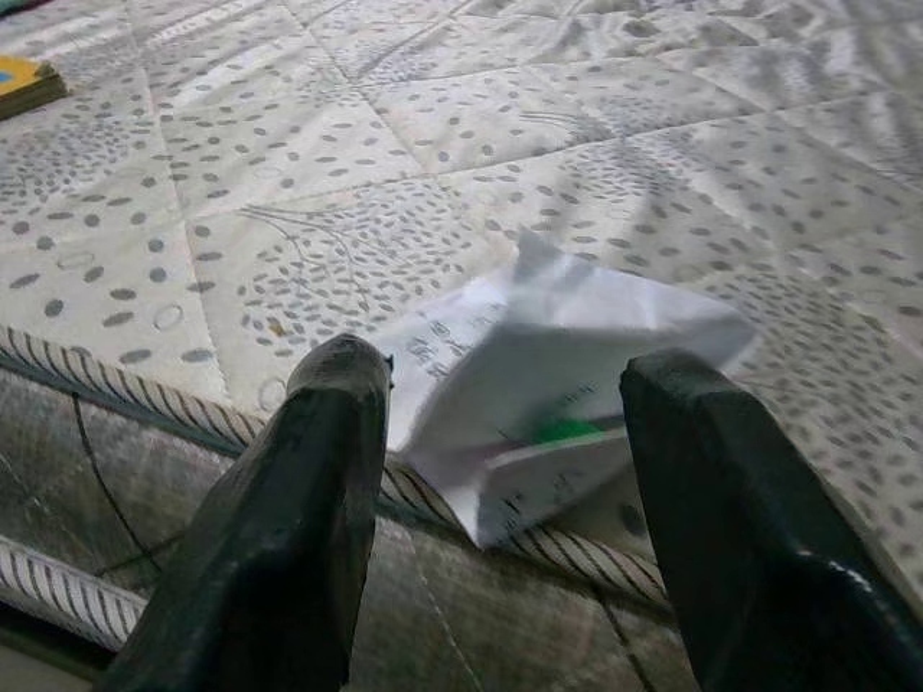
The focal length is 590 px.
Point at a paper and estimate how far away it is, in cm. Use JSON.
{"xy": [527, 349], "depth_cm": 12.0}
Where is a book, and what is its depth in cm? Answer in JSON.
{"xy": [31, 85], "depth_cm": 29.2}
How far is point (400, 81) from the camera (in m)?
0.322
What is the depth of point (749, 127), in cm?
29.7
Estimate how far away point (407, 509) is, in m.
0.141
